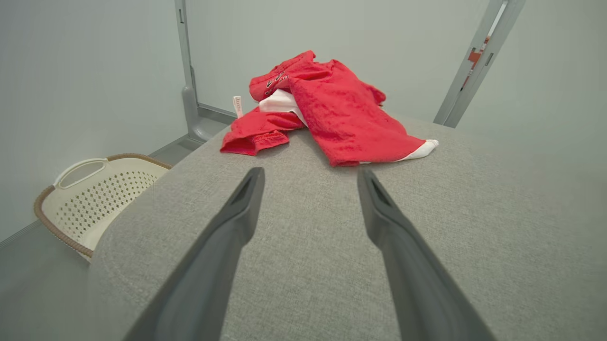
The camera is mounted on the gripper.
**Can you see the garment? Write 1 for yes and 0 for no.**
1

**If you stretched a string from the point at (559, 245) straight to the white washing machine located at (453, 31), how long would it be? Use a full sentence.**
This image doesn't seem to have a white washing machine in it.

